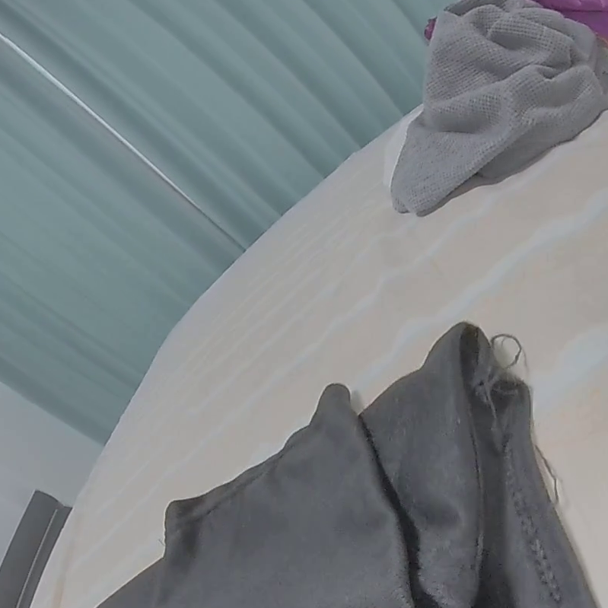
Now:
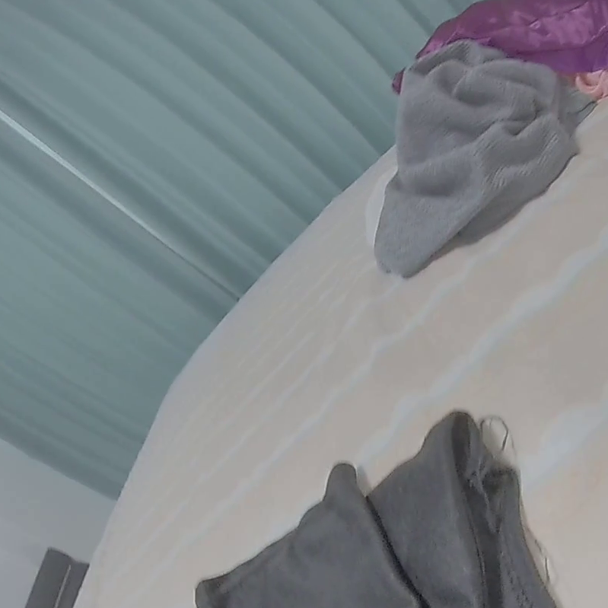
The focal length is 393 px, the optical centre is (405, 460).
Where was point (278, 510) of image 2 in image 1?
[262, 439]
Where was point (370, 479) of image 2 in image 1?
[364, 399]
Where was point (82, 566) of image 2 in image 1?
[67, 509]
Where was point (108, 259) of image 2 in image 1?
[118, 201]
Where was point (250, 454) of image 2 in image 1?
[241, 387]
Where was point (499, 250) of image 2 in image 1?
[522, 188]
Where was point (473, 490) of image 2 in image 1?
[479, 401]
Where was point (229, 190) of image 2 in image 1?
[247, 139]
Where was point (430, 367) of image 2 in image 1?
[439, 293]
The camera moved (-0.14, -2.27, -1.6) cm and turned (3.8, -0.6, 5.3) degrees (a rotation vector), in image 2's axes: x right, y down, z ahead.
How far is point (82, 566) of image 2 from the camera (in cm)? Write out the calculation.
In image 1: (67, 509)
Lens distortion: too large to triangulate
Depth ≈ 180.7 cm
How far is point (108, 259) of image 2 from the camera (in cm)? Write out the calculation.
In image 1: (118, 201)
Lens distortion: too large to triangulate
Depth ≈ 126.9 cm
